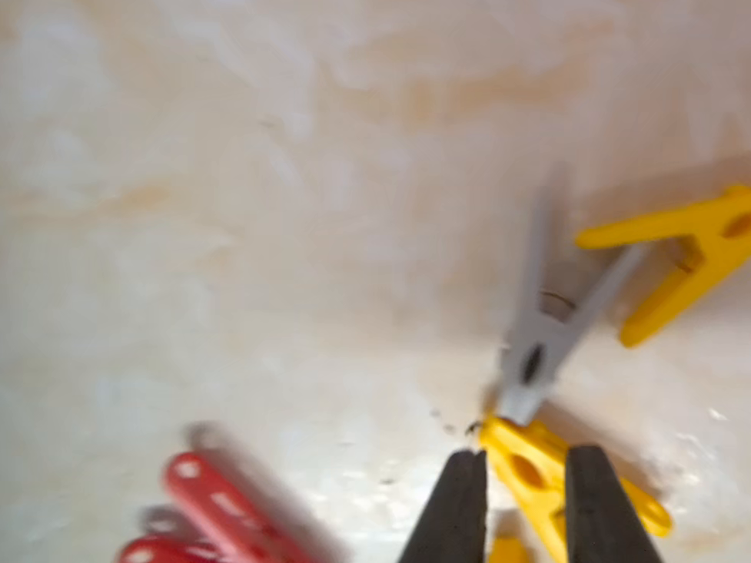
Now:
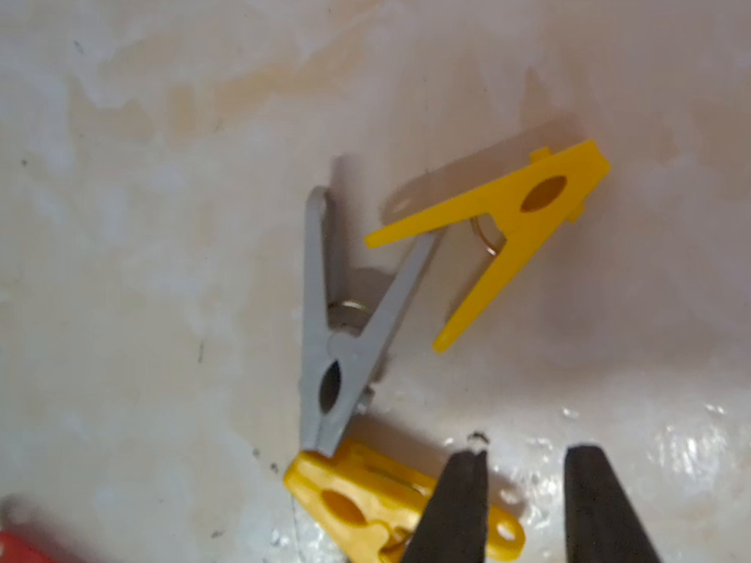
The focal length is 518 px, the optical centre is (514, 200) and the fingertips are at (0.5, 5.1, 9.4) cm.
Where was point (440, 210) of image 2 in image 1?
[650, 223]
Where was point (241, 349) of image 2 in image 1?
[437, 318]
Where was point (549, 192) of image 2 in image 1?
[746, 224]
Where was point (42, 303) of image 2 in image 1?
[261, 252]
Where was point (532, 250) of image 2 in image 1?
[724, 272]
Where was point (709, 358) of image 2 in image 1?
out of view
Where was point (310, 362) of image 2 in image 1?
[517, 340]
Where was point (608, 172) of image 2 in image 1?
out of view
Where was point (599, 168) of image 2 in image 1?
out of view
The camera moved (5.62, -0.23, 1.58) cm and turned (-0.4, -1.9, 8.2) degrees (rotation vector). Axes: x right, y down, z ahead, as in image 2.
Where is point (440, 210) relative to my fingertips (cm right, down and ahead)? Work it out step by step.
Same point in image 1: (650, 223)
Lens distortion: small
Without the rotation = (650, 223) rotated by (0.4, 1.9, -8.2) degrees = (670, 199)
Disparity in x = 670 - 440 = 230 px
Pixels from centre = 670 - 514 = 156 px
Depth = (focal length * move right - pixels from centre * move ahead) / disparity = (518 * 5.62 - 156 * 1.58) / 230 = (2911.16 - 246.48) / 230 = 2664.68 / 230 = 11.6 cm
Right of the camera = (x - centre x) * depth / focal length = (440 - 514) * 11.6 / 518 = -1.7 cm
Down from the camera = (y - centre y) * depth / focal length = (210 - 200) * 11.6 / 518 = 0.2 cm
From the fingertips = (right, down, depth) - fingertips = (-1.7, 0.2, 11.6) - (0.5, 5.1, 9.4) = (-2.2, -4.9, 2.2) cm
If I closed now, would that point be between the fingertips? no
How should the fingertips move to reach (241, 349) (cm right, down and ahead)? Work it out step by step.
Same point in image 1: (437, 318)
Lens distortion: small
Without the rotation = (437, 318) rotated by (0.4, 1.9, -8.2) degrees = (472, 322)
Disparity in x = 472 - 241 = 231 px
Pixels from centre = 472 - 514 = -42 px
Depth = (focal length * move right - pixels from centre * move ahead) / disparity = (518 * 5.62 - (-42) * 1.58) / 231 = (2911.16 - (-66.36)) / 231 = 2977.52 / 231 = 12.9 cm
Right of the camera ~ -6.8 cm
Down from the camera ~ 3.5 cm
From the fingertips = (right, down, depth) - fingertips = (-6.8, 3.5, 12.9) - (0.5, 5.1, 9.4) = (-7.3, -1.6, 3.5) cm
If I closed now, would that point be between the fingertips? no
